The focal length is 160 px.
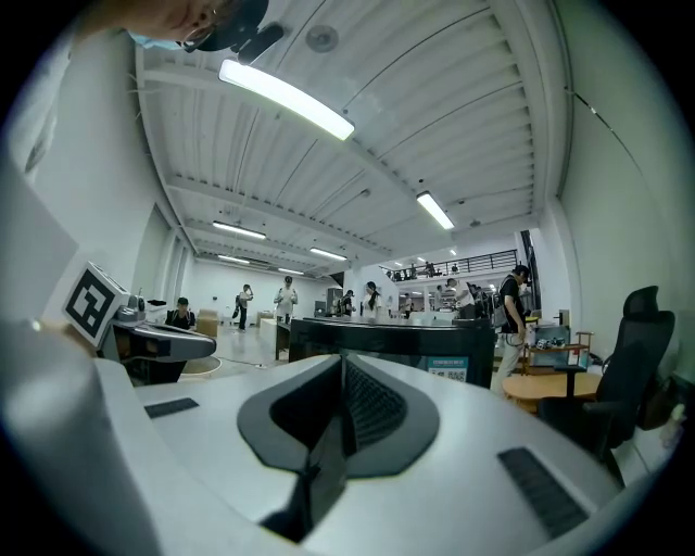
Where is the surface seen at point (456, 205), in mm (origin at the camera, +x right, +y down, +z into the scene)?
(1928, -1231, 2487)

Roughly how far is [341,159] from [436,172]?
130.0cm

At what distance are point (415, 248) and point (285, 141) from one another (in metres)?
3.761

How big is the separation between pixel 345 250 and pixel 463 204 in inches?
126.24

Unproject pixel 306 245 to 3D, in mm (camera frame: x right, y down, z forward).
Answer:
(-1257, -856, 4762)

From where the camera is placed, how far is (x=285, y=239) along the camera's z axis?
170.93 inches

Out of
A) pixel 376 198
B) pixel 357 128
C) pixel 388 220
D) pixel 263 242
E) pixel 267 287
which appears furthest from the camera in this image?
pixel 267 287

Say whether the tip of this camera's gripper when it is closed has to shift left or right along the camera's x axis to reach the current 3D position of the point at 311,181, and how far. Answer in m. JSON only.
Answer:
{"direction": "left", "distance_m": 0.567}

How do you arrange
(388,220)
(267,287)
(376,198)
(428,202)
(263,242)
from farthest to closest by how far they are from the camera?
1. (267,287)
2. (263,242)
3. (388,220)
4. (376,198)
5. (428,202)

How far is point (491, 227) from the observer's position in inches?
110.18

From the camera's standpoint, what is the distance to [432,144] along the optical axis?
1.489 m

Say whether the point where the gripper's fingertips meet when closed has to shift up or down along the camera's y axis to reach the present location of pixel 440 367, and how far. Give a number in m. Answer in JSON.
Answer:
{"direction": "down", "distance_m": 0.102}

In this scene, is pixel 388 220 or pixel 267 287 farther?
pixel 267 287

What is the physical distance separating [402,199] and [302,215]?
77.26 inches

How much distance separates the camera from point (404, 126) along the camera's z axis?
1331 mm

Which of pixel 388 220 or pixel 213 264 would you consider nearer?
pixel 388 220

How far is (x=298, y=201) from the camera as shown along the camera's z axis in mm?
2733

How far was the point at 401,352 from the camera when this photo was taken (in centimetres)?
25.6

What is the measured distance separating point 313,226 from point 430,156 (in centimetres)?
248.6

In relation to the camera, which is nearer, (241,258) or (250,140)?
(250,140)

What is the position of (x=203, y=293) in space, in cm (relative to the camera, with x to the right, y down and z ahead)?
(-470.1, 62.5, 425.1)

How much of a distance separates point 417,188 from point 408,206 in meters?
0.500

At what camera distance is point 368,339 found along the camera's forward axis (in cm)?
28.0

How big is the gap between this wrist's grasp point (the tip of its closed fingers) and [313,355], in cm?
24.1

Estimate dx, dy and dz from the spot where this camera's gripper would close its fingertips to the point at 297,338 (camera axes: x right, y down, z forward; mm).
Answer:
(-104, 84, 223)

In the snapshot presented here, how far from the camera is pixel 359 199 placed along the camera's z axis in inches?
104.25

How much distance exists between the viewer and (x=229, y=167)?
6.008 ft
